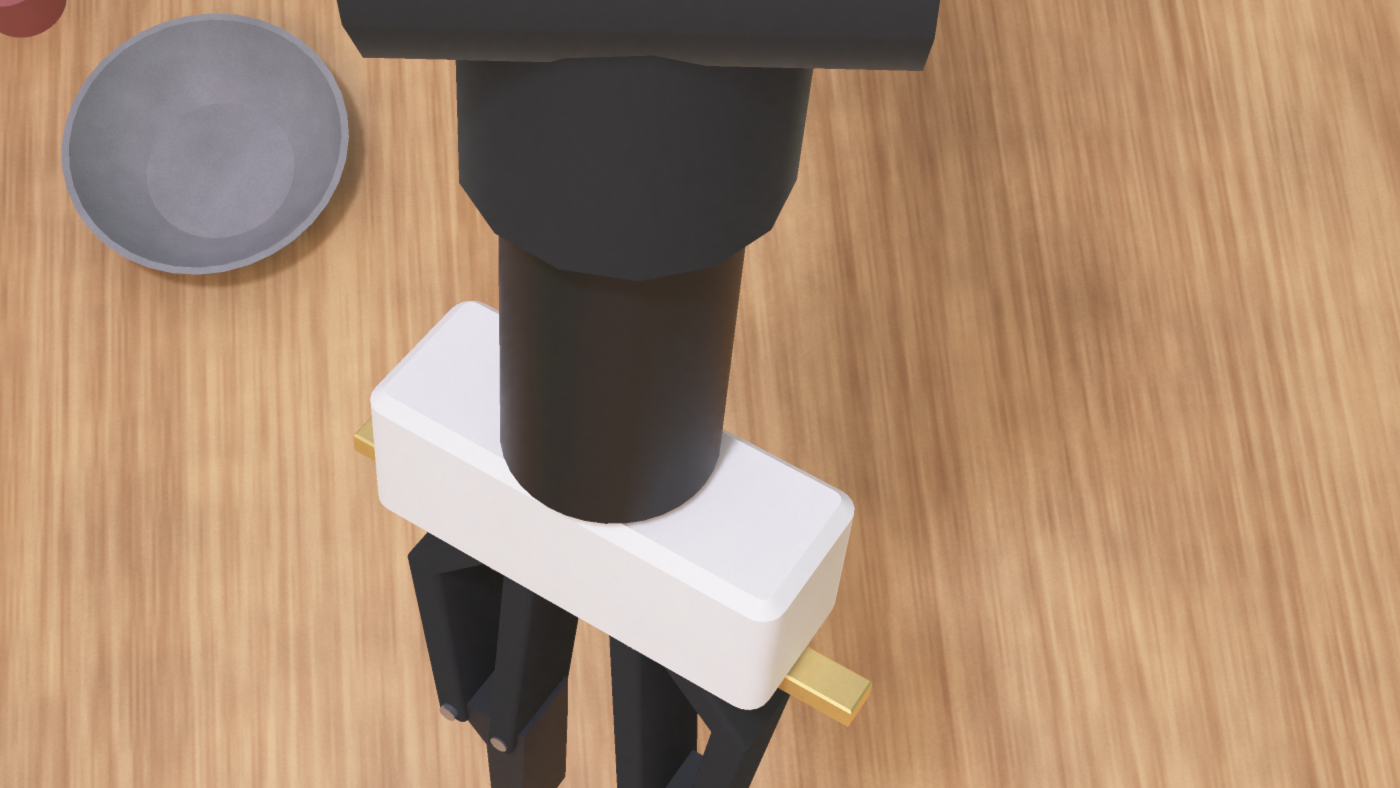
How wide is the bowl, for grasping purposes? Answer in centimetres. No need to be exact. Tell me briefly.
Answer:
Roughly 12 cm.
